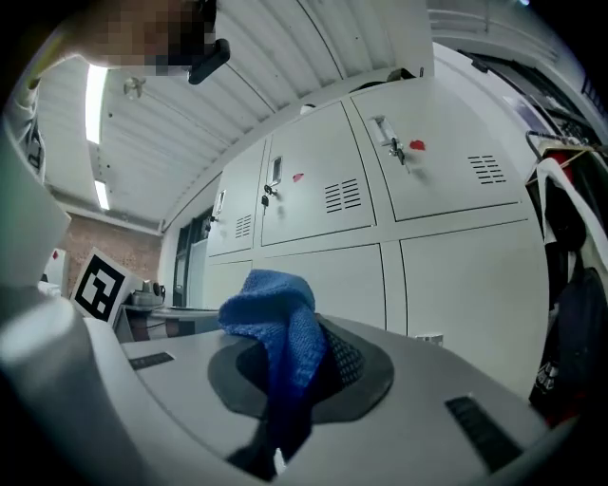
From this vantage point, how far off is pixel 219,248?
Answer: 44.4 centimeters
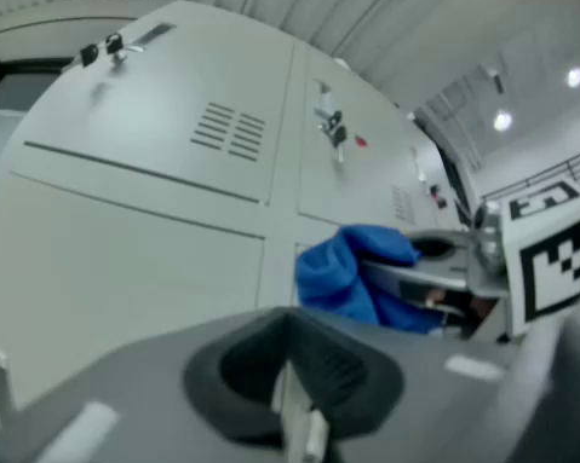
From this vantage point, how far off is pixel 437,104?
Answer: 271.4 centimeters
